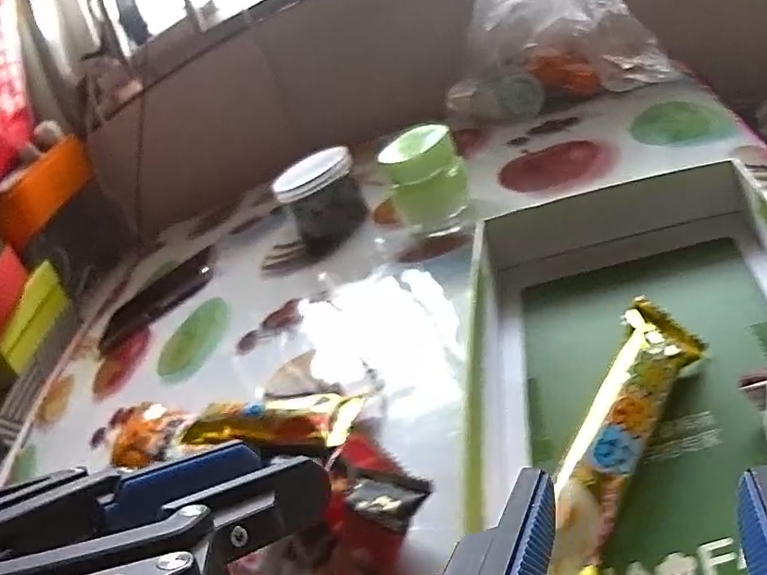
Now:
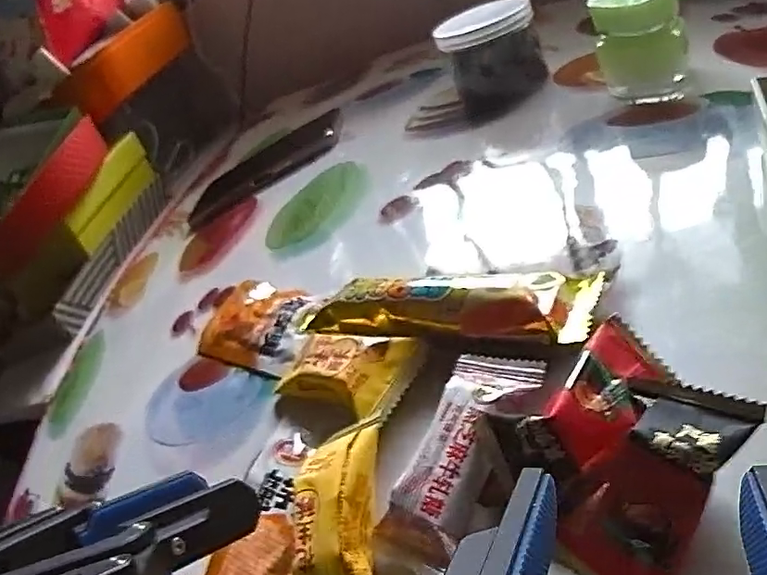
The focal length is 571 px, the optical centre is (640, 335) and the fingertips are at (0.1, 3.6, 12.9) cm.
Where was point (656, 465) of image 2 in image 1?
[361, 524]
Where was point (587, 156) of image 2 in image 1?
[381, 292]
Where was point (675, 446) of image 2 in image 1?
[369, 511]
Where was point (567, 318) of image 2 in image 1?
[333, 428]
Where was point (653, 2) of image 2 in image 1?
[428, 153]
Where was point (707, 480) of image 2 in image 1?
[399, 532]
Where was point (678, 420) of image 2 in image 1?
[377, 493]
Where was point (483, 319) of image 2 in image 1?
[285, 431]
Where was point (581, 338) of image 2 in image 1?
[341, 442]
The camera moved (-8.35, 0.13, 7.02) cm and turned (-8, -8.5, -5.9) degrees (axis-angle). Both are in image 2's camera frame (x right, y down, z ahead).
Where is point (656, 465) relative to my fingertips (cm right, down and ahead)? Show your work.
In image 1: (361, 524)
Lens distortion: too large to triangulate
Depth ≈ 13.5 cm
Right of the camera = (x - centre x) · depth / focal length = (656 - 640) · 13.5 / 571 = 0.4 cm
Down from the camera = (y - centre y) · depth / focal length = (465 - 335) · 13.5 / 571 = 3.1 cm
Offset = (right, down, depth) - fingertips = (0.4, 3.1, 13.5) - (0.1, 3.6, 12.9) = (0.3, -0.5, 0.6) cm
Between the fingers? maybe
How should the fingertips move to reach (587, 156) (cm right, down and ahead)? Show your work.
In image 1: (381, 292)
Lens distortion: too large to triangulate
Depth ≈ 28.4 cm
Right of the camera ≈ -2.7 cm
Down from the camera ≈ -9.2 cm
Offset = (right, down, depth) - fingertips = (-2.7, -9.2, 28.4) - (0.1, 3.6, 12.9) = (-2.8, -12.8, 15.5) cm
Between the fingers? no
